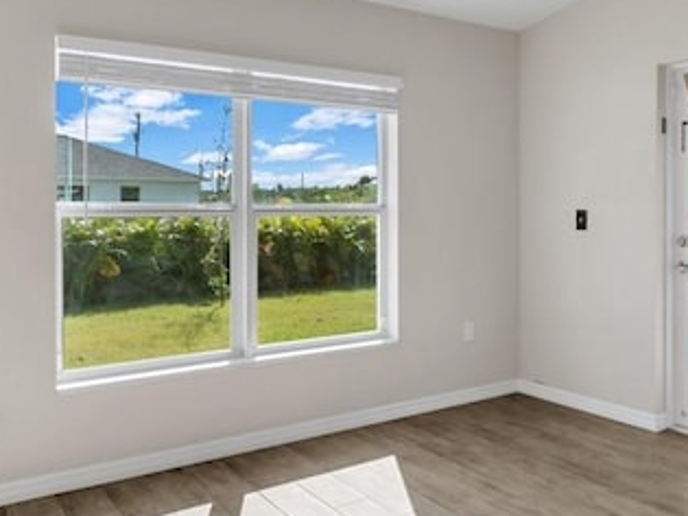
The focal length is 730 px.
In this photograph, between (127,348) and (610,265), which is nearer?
(127,348)

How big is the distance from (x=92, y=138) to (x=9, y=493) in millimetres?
1609

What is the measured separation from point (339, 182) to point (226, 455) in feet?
5.37

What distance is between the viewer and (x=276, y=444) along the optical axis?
12.9 ft

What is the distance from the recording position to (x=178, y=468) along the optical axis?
3590 mm

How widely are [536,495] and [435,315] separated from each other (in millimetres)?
1527

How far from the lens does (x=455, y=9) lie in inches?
172

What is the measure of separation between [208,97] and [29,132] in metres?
0.91

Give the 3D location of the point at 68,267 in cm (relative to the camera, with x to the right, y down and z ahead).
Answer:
(-128, 4, 345)

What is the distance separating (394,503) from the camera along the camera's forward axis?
3150 mm

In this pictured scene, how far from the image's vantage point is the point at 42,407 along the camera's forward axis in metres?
3.29

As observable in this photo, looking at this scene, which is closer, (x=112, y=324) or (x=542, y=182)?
(x=112, y=324)

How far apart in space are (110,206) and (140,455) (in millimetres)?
1197

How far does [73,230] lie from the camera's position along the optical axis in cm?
345

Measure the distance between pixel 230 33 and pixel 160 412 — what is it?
1.92 meters

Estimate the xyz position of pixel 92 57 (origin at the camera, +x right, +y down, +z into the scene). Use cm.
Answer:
(-114, -91, 334)

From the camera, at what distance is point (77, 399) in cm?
337

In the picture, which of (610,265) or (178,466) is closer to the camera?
(178,466)

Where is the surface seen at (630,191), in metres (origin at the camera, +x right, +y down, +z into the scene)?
(1.66, -0.39, 4.15)

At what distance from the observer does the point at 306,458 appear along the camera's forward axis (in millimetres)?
3726

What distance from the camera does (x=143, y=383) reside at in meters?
3.54
